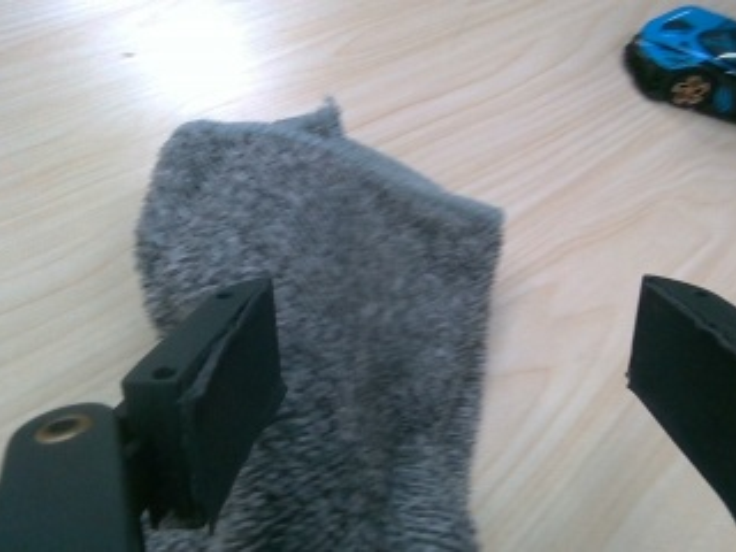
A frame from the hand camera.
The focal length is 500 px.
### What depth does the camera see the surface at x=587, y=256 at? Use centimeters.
20

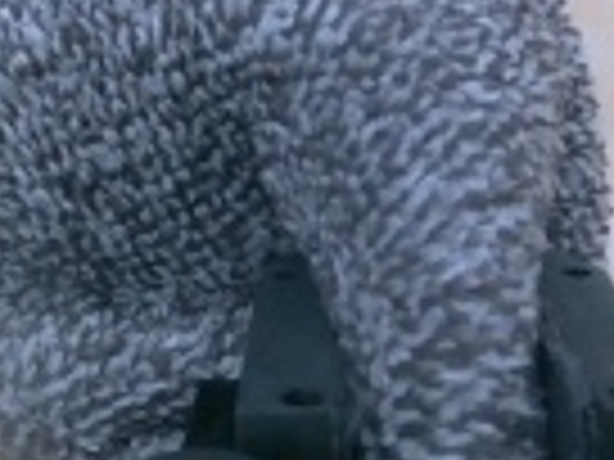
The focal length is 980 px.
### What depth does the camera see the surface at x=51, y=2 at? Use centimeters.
9

